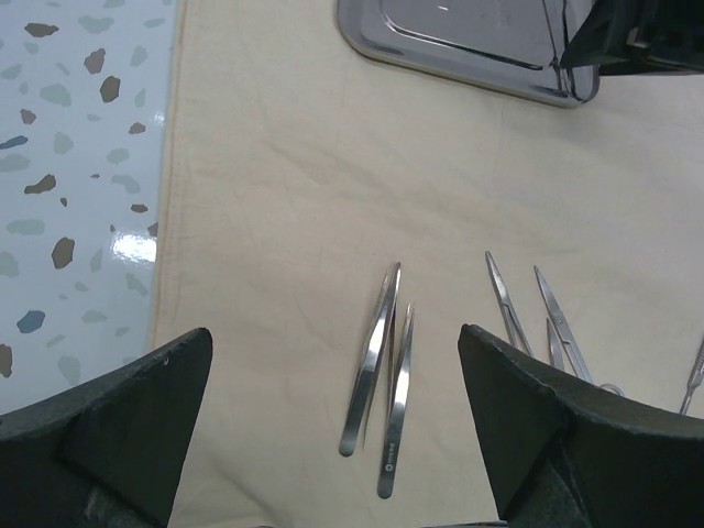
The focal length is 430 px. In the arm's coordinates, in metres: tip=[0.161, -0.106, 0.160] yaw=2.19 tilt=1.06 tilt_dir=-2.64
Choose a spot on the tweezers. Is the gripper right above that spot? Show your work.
Tweezers: at (380, 338)
Going straight down, the gripper lands at: (298, 348)
Offset right in the image ≈ 0.055 m
Offset up in the image ≈ 0.007 m
Image right, in the arm's axes = (cos(yaw), sin(yaw)) = (cos(2.19), sin(2.19)) = (-0.580, 0.814)
Image up, in the arm's axes = (-sin(yaw), cos(yaw)) = (-0.814, -0.580)
Move = offset right · image right + offset up · image up = 0.055 · (-0.580, 0.814) + 0.007 · (-0.814, -0.580) = (-0.038, 0.041) m
Target = tip + move = (0.161, -0.106) + (-0.038, 0.041) = (0.123, -0.065) m
Distance to move = √((-0.038)² + 0.041²) = 0.056 m
Lined up (within 0.02 m)? 0.056 ≥ 0.02, so no
